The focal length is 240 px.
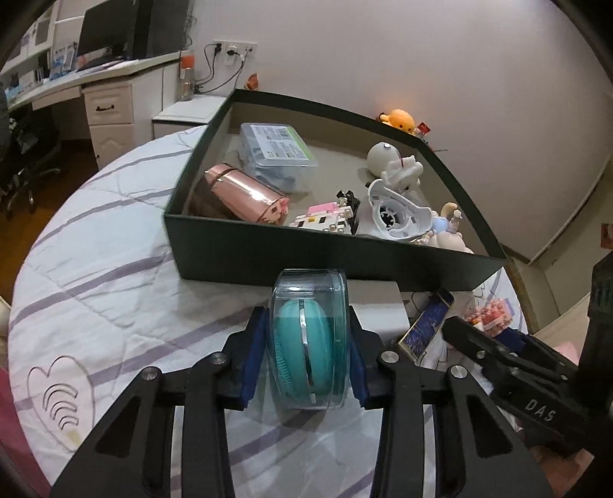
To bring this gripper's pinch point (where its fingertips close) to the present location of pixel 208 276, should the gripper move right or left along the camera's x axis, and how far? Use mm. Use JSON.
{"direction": "left", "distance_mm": 55}

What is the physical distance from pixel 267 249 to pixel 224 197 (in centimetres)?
4.7

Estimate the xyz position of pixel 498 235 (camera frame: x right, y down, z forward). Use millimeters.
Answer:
(1991, -171, 1756)

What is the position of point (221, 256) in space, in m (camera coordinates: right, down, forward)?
(-0.042, 0.002, 0.119)

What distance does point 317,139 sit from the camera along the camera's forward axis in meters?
0.295

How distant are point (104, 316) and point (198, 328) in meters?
0.063

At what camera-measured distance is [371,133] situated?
29.4 cm

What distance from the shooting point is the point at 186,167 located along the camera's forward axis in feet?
0.388

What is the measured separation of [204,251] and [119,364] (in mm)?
83

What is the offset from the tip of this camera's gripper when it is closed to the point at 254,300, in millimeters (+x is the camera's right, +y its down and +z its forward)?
(-28, -5, 10)

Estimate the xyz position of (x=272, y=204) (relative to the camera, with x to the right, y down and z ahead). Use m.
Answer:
(-0.016, -0.027, 0.134)

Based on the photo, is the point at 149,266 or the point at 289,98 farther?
the point at 289,98

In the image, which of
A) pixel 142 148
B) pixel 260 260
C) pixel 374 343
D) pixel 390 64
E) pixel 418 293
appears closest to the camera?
pixel 374 343

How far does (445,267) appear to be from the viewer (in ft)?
0.495

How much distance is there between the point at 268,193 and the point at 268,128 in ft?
0.403

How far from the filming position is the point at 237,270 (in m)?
0.131

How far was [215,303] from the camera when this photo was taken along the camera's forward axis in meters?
0.132

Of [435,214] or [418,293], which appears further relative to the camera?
[435,214]

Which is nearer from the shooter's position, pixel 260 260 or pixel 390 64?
pixel 260 260

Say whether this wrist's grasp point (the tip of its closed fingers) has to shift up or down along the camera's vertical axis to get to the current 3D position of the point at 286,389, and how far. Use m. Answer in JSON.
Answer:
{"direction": "down", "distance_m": 0.029}

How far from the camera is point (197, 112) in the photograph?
34.99 inches

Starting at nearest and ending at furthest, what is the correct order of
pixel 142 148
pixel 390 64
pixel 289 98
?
1. pixel 142 148
2. pixel 289 98
3. pixel 390 64

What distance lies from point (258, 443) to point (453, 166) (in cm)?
178.1

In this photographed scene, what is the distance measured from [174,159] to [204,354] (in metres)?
0.194

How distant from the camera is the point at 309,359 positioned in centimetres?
9.4

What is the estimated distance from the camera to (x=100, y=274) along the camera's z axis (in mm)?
114

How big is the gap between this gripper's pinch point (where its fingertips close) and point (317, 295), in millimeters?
34
